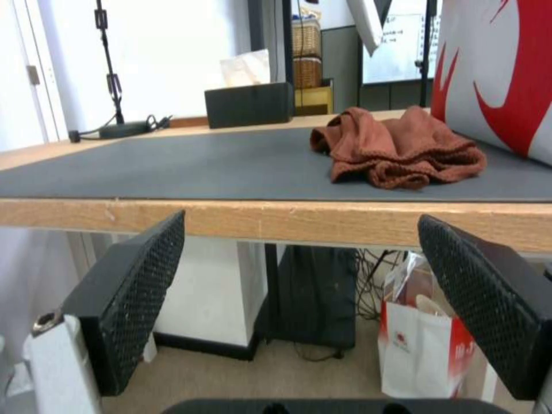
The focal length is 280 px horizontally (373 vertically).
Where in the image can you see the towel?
[396,147]

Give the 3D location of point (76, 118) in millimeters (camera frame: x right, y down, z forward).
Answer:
(-801, -267, 1105)

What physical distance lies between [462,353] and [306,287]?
0.681 m

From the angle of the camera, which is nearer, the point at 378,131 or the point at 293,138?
the point at 378,131

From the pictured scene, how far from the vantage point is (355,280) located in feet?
4.600

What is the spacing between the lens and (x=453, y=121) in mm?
398

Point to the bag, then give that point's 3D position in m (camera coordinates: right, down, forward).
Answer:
(499,74), at (0.228, -0.102, 0.286)

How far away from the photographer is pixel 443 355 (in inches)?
33.75

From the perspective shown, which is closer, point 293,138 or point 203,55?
point 293,138

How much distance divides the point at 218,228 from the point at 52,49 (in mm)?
1174

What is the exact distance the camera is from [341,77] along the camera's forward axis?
8.690 ft

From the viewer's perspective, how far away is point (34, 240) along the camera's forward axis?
3.089 ft

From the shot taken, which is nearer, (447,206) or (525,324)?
(525,324)

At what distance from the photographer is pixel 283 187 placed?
0.254 m

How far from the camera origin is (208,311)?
1180mm

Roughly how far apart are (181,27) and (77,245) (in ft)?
2.333

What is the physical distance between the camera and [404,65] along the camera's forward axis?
7.206 feet

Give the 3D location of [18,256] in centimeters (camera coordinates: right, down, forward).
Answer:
(-84.2, 11.9, 90.2)

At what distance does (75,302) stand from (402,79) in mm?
2529
